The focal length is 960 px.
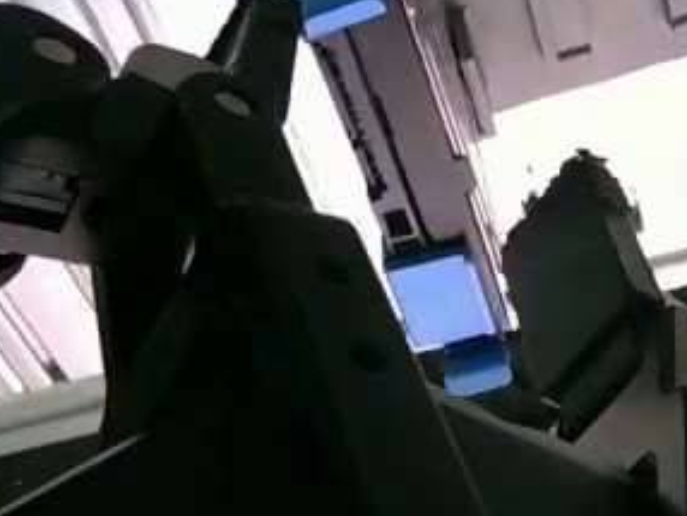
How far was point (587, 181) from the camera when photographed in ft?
0.473

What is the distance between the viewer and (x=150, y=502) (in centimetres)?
7.1

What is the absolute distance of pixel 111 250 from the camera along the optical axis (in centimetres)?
10.5

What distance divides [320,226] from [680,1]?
0.284m

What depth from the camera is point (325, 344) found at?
7.9 cm

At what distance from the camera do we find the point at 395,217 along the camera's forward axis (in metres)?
0.218

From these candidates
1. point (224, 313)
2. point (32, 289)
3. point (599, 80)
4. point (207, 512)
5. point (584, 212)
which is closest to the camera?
point (207, 512)

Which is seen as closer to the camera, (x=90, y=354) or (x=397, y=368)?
(x=397, y=368)

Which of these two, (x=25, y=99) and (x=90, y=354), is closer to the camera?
(x=25, y=99)

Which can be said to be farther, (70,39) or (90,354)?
(90,354)

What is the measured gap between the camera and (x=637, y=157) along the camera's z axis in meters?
0.394

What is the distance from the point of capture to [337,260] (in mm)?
88

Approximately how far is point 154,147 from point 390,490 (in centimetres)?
5.3

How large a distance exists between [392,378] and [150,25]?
0.303 meters

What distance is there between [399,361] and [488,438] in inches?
0.50

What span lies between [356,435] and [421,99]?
13.5 centimetres

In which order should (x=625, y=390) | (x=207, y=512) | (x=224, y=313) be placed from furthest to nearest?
1. (x=625, y=390)
2. (x=224, y=313)
3. (x=207, y=512)

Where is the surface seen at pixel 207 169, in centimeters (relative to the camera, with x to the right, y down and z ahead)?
(-1.4, -0.9, 9.9)

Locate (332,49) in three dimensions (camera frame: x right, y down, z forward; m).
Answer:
(-0.002, -0.042, 0.191)

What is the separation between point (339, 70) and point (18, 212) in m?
0.103

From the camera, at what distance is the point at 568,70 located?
1.171 feet

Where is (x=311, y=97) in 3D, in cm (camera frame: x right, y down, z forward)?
(-1.3, -6.4, 37.6)

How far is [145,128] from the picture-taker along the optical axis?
0.349 ft
